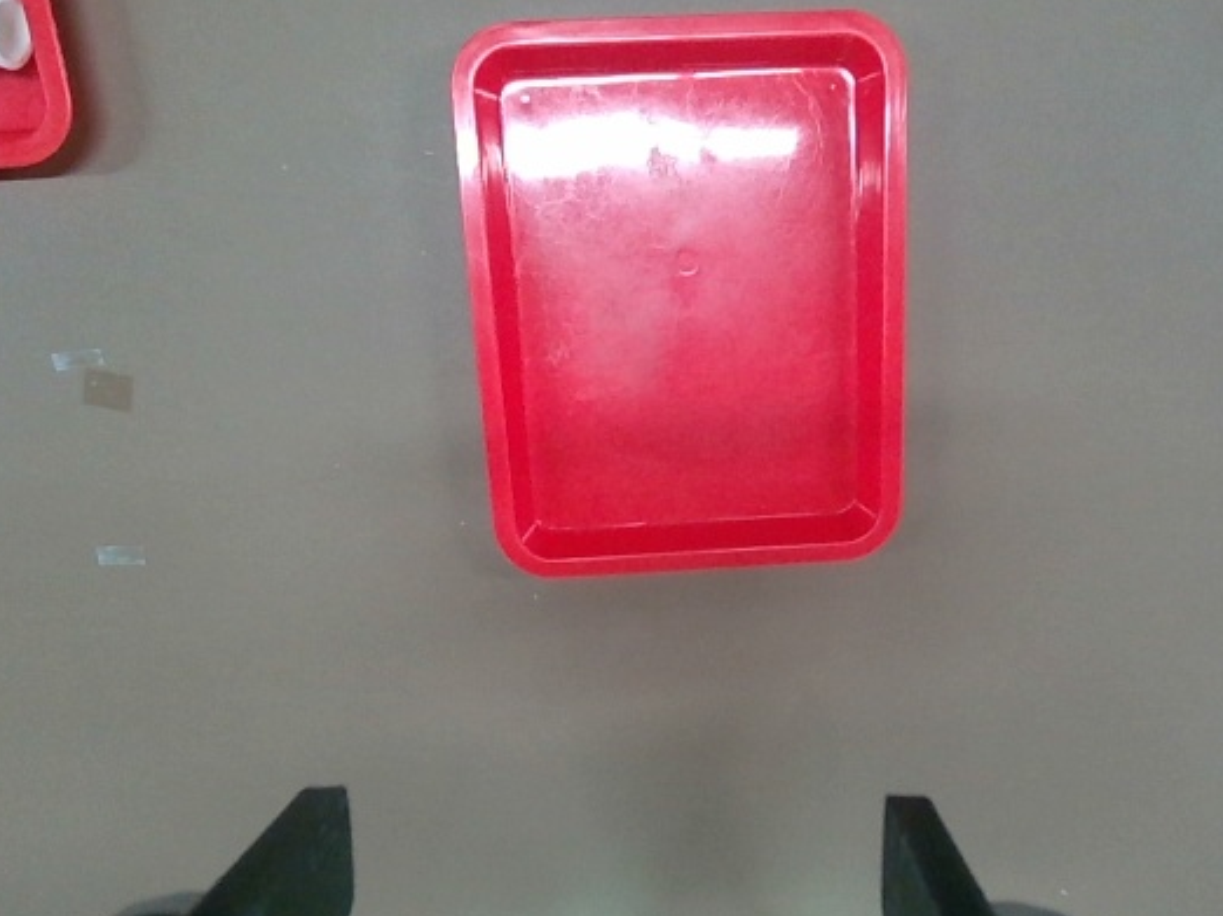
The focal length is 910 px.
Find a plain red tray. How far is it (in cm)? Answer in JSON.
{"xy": [687, 186], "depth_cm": 56.1}
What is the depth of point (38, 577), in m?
0.604
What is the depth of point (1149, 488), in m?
0.624
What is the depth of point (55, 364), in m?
0.571
